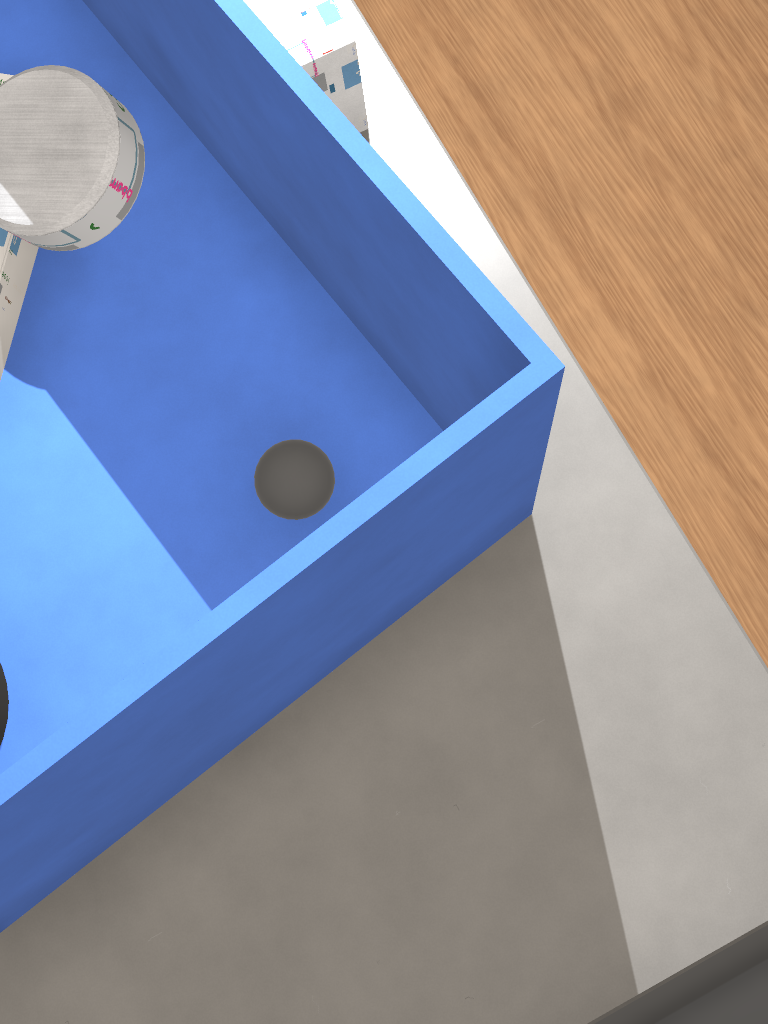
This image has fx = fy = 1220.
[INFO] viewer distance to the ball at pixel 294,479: 0.584 m
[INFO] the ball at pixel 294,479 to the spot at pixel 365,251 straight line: 0.128 m
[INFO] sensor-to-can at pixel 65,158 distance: 0.586 m
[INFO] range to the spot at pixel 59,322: 0.653 m
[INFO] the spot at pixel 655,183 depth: 1.638 m
